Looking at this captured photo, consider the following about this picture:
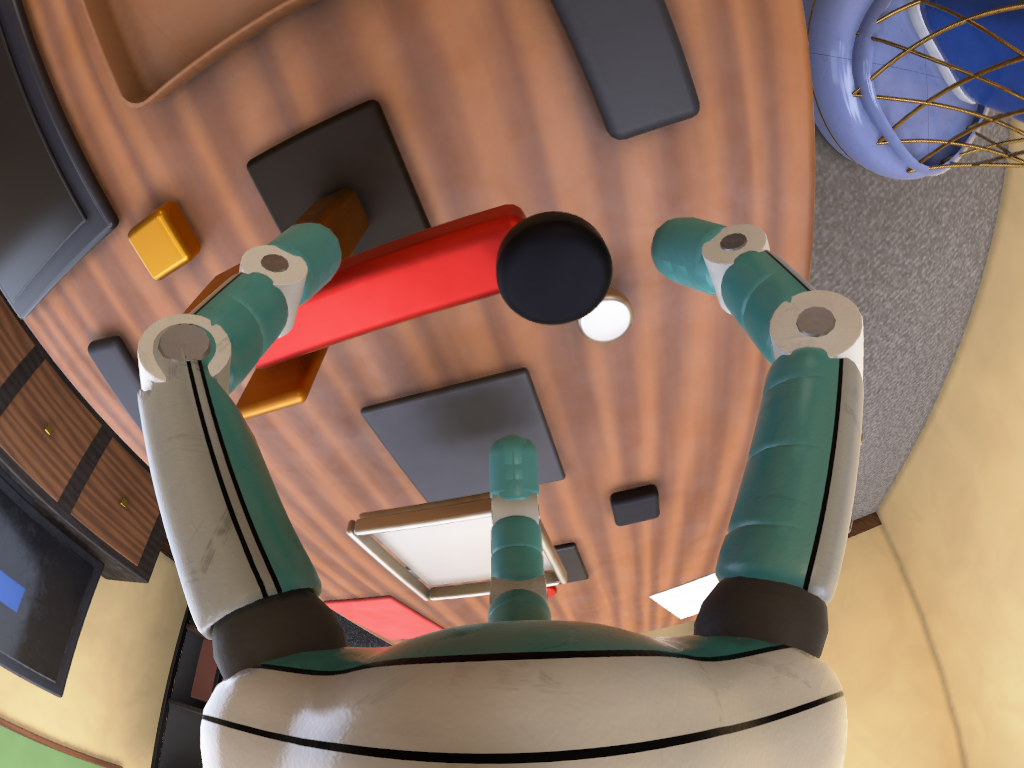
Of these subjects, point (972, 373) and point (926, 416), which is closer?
point (972, 373)

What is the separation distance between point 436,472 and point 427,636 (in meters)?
0.375

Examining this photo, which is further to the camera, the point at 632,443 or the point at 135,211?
the point at 632,443

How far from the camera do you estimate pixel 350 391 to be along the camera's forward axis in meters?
0.343

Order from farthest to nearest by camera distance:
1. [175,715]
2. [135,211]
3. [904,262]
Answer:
1. [175,715]
2. [904,262]
3. [135,211]

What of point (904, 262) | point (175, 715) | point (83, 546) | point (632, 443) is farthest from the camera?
point (175, 715)

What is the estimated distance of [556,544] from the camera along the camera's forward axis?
0.516 metres

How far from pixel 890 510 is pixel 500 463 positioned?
3.049 meters

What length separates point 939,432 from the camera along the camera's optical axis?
4.973ft

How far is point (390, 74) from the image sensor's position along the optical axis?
0.640 ft

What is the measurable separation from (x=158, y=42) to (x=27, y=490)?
1.827m

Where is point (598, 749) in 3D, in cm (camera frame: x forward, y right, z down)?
(2.2, 0.5, 2.3)

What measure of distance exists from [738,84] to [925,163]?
103.5 cm

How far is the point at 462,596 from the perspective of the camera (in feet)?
1.128

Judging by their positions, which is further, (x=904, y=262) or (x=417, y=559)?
(x=904, y=262)

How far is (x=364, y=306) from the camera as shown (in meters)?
0.134

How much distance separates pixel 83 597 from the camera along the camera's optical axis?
1.054m

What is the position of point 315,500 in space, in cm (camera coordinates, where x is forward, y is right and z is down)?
(44.6, -21.0, 12.5)

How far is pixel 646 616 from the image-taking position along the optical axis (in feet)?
2.406

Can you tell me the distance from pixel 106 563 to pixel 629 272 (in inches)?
86.70

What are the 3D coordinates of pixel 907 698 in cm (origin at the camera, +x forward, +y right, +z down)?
(134.7, 212.1, 168.7)

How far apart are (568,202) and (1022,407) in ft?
6.703

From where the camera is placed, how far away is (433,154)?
22.8cm
